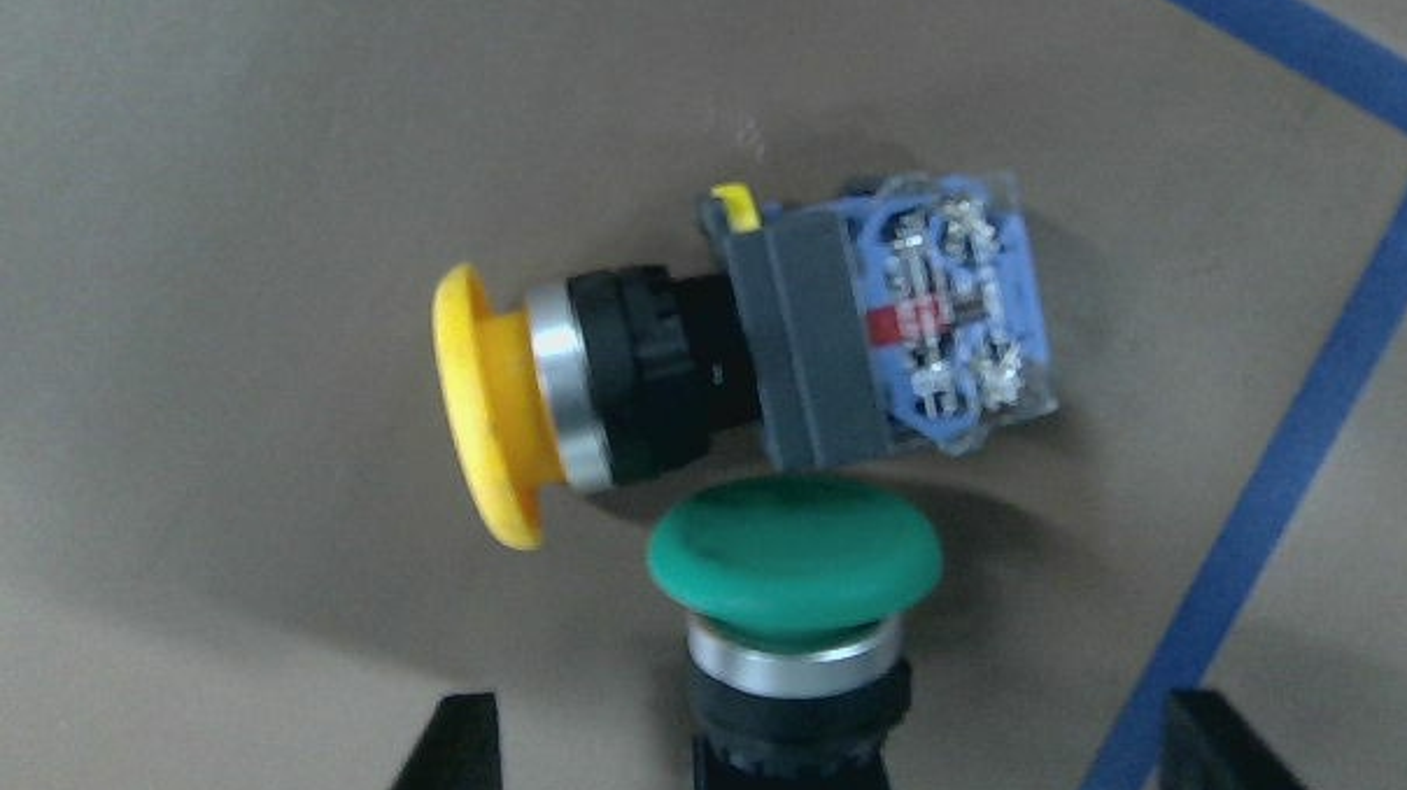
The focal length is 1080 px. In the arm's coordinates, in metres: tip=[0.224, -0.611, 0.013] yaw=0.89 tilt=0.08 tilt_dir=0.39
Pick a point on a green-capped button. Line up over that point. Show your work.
Green-capped button: at (774, 558)
Going straight down, the gripper lands at: (834, 706)
Offset right in the picture ≈ -0.010 m
Offset up in the picture ≈ 0.032 m
Picture right, in the arm's axes = (cos(yaw), sin(yaw)) = (cos(0.89), sin(0.89)) = (0.629, 0.777)
Picture up, in the arm's axes = (-sin(yaw), cos(yaw)) = (-0.777, 0.629)
Move = offset right × picture right + offset up × picture up = -0.010 × (0.629, 0.777) + 0.032 × (-0.777, 0.629) = (-0.031, 0.012) m
Goal = tip + move = (0.224, -0.611) + (-0.031, 0.012) = (0.193, -0.599) m
Distance to move = √((-0.031)² + 0.012²) = 0.033 m
Lined up before the move (within 0.02 m)? 0.033 ≥ 0.02, so no
